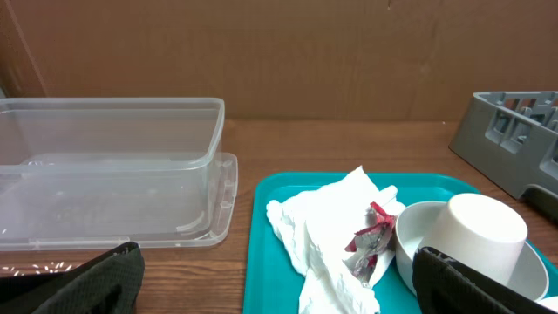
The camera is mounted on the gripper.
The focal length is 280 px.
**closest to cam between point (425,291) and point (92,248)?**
point (425,291)

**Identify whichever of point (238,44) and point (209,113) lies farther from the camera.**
point (238,44)

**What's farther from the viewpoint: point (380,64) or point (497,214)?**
point (380,64)

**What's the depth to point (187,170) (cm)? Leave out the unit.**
25.9

